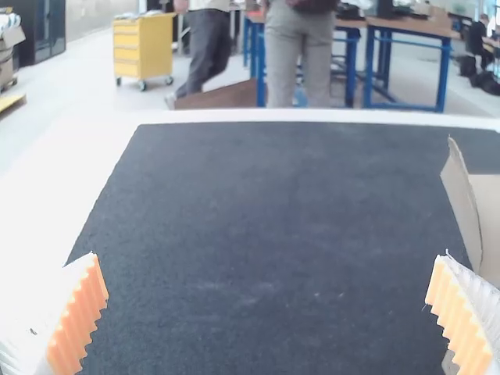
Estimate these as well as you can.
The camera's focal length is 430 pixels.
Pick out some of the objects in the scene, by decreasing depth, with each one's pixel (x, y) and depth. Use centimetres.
- black cabinet: [43, 21]; 597.0 cm
- black backpack: [467, 66]; 555.1 cm
- black backpack: [477, 80]; 531.9 cm
- yellow tool cabinet: [142, 45]; 440.4 cm
- cardboard box: [439, 15]; 343.0 cm
- blue workbench: [372, 30]; 339.8 cm

